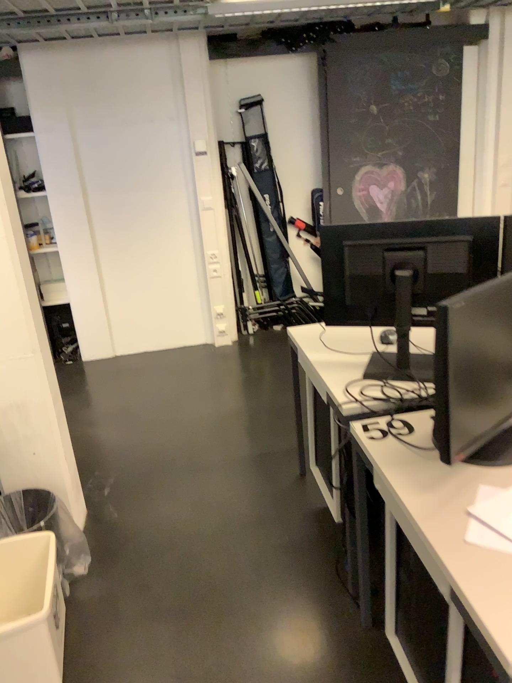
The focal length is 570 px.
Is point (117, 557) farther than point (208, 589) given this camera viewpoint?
Yes

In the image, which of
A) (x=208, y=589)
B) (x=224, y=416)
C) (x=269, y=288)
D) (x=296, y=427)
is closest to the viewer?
(x=208, y=589)

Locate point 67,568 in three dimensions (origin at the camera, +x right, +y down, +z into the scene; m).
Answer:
(-0.68, 0.84, 2.04)

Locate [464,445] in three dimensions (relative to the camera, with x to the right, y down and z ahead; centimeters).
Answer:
(46, 25, 126)

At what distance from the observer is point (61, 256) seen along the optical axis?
13.5 feet

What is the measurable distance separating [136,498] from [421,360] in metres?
1.42

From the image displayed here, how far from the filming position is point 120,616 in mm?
1951

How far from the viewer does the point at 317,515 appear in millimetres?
2363

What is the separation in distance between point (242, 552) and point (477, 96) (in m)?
3.72

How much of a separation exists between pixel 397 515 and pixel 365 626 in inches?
29.4

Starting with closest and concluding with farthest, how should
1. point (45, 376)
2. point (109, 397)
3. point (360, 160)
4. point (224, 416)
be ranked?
point (45, 376) < point (224, 416) < point (109, 397) < point (360, 160)

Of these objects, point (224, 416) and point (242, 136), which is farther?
point (242, 136)

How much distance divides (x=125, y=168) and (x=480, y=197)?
273 centimetres

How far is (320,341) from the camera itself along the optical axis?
7.37 ft

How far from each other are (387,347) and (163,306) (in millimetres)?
2576

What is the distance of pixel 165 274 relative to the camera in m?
4.27

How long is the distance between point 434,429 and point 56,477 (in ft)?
5.03

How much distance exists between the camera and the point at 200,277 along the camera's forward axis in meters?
4.32

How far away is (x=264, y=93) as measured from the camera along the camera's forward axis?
14.0 feet

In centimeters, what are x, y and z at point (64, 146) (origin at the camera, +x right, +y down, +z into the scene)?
(-130, -128, 387)

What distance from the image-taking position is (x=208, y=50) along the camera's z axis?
3.85 metres

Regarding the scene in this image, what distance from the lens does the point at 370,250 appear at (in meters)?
1.84
